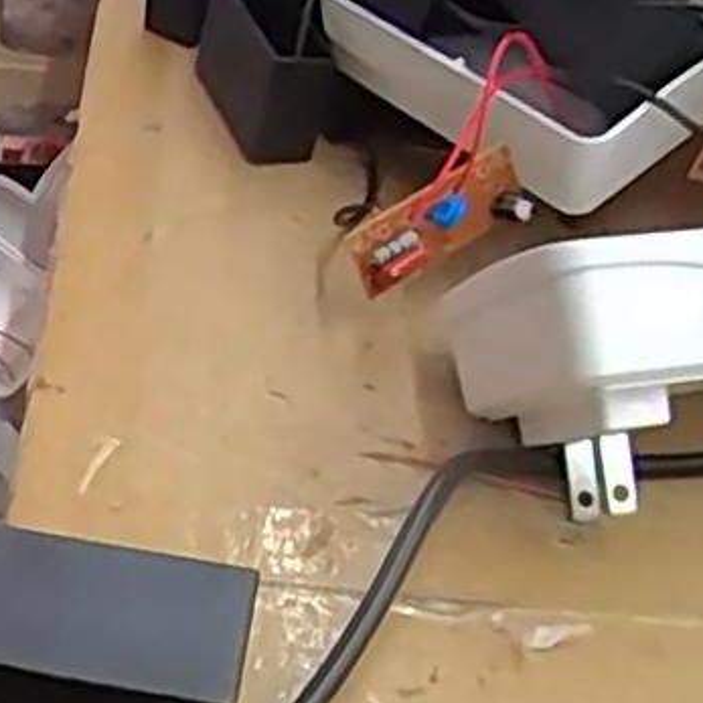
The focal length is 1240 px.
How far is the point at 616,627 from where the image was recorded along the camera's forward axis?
0.230 metres

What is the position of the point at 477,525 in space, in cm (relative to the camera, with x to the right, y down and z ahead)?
(2.4, 3.4, 24.5)

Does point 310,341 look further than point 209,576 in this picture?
Yes

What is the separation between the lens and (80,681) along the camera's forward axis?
7.14 inches

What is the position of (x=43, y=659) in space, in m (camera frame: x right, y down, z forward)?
(-0.047, 0.047, 0.183)

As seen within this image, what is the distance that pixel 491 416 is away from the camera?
0.858 ft

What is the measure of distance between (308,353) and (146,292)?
0.131 ft

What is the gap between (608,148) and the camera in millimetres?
275

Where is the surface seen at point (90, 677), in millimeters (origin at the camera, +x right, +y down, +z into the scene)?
(-39, 49, 182)

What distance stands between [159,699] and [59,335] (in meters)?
0.104

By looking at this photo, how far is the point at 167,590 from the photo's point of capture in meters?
0.199

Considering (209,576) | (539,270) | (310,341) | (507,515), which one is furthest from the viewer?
(310,341)

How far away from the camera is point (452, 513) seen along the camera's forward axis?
0.245m

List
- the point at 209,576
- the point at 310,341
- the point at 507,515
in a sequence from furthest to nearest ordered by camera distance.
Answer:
the point at 310,341 → the point at 507,515 → the point at 209,576

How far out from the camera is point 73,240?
291 mm

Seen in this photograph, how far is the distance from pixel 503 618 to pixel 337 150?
0.149 metres

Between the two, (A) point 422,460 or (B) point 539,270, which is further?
(A) point 422,460

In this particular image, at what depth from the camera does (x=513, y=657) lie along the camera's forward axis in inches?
8.75

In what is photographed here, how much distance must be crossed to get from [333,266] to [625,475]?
8.8 cm

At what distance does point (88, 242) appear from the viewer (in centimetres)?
29.0

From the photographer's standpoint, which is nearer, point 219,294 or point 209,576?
point 209,576

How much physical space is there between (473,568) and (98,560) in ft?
0.239
